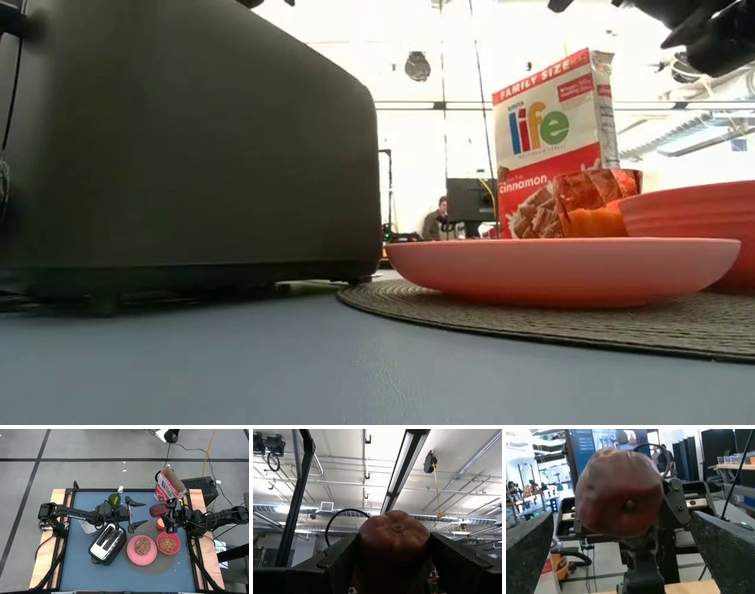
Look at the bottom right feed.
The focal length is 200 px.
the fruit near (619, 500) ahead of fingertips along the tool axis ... 1.8 cm
